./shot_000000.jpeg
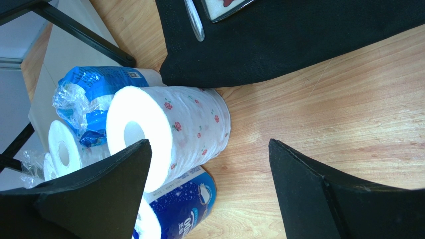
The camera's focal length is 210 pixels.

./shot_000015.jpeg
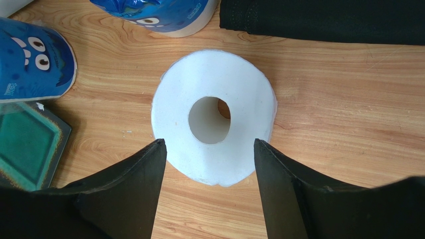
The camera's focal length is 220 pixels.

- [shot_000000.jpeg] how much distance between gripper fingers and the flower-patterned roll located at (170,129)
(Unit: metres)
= 0.058
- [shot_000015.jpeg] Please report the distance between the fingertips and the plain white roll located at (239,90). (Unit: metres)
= 0.048
